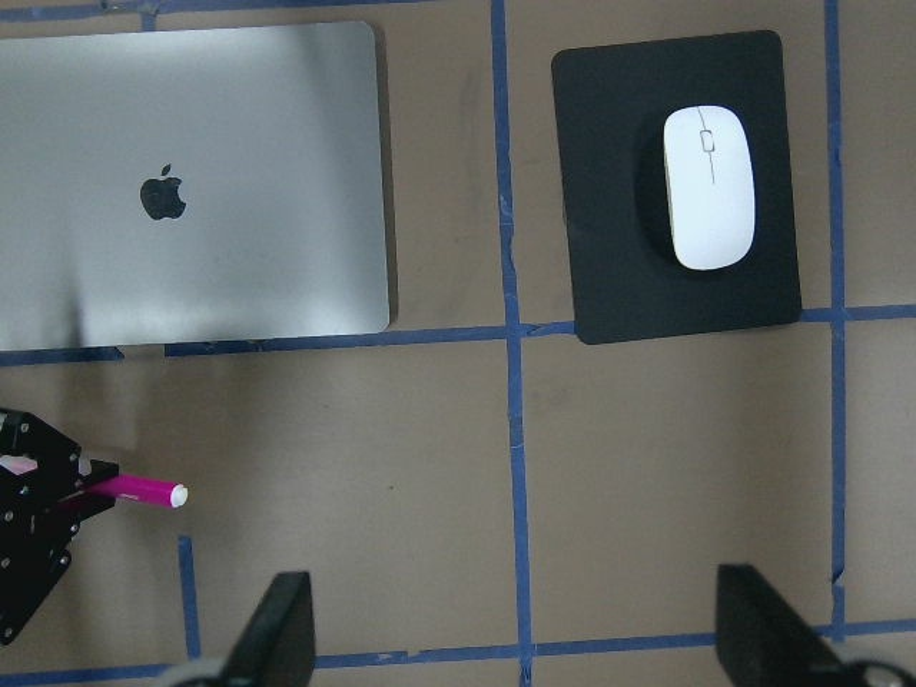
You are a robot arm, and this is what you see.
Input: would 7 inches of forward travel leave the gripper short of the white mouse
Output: Yes.
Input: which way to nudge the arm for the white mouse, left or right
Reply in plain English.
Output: For alignment with the white mouse, the direction of travel is right.
